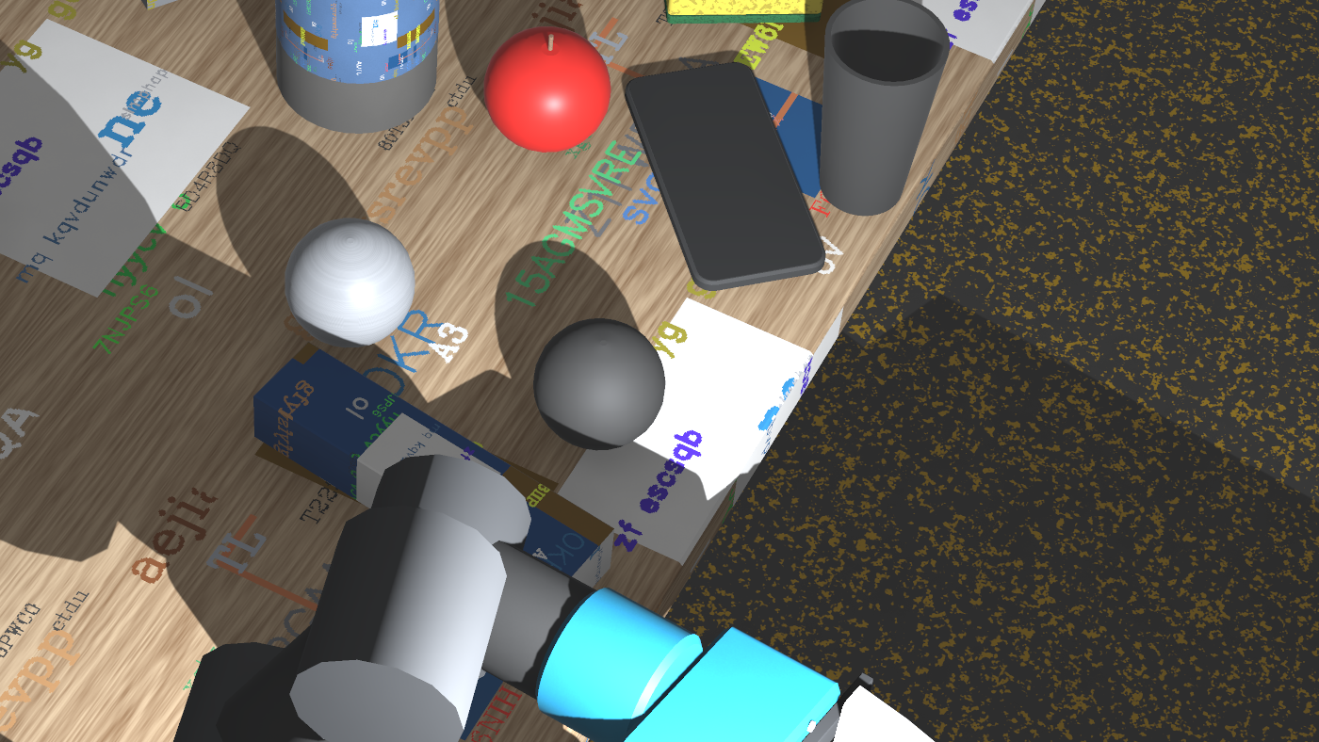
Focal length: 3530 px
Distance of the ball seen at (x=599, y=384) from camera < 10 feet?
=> yes
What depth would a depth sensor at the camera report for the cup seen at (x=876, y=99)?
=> approximately 6.0 feet
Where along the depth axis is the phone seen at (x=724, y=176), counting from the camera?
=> approximately 6.3 feet
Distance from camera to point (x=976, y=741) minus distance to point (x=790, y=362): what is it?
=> approximately 2.3 feet
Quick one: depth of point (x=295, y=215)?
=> approximately 6.2 feet
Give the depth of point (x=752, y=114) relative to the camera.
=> approximately 6.4 feet
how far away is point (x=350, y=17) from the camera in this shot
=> approximately 6.1 feet
